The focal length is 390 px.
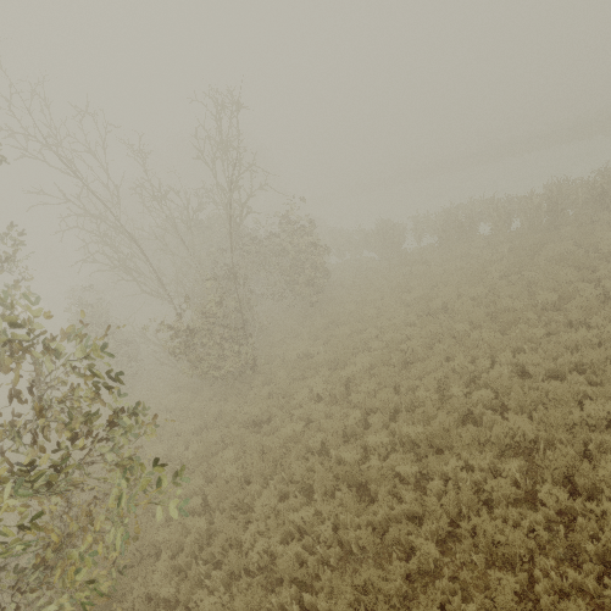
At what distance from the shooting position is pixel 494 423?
878 centimetres

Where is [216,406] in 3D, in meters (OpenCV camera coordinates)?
(-3.03, 3.42, 13.06)

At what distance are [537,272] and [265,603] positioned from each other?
13677mm

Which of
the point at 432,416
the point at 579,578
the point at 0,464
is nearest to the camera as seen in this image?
the point at 0,464

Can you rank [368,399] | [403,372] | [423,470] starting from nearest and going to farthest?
[423,470] < [368,399] < [403,372]

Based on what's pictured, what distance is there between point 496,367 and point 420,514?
14.4 feet

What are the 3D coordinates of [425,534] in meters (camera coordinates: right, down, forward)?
(2.01, 3.89, 6.73)

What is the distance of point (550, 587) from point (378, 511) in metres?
2.76

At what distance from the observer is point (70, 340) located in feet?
14.7

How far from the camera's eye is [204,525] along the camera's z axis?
26.9 feet

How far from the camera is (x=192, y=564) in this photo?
26.1 ft

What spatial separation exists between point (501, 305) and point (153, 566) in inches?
467

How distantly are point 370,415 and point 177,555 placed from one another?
5.62 metres

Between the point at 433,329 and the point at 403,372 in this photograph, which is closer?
the point at 403,372

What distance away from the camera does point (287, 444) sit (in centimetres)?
963

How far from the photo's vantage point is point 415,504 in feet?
24.6

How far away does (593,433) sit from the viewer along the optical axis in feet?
24.6

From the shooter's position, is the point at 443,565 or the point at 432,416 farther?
the point at 432,416

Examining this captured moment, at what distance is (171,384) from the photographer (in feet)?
52.9

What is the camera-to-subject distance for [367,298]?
1730 cm

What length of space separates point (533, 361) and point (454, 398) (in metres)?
2.27

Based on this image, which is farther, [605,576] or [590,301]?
[590,301]
